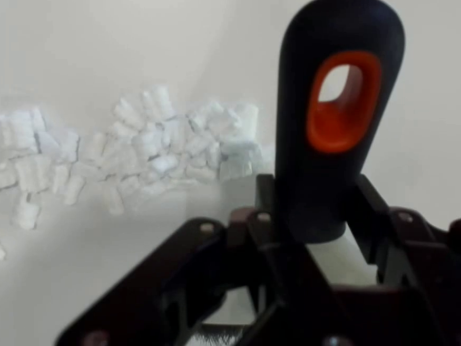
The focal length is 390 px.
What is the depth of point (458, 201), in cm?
41.9
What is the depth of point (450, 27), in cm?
37.5
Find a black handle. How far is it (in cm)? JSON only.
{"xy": [345, 28], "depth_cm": 9.9}
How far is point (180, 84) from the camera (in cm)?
34.0
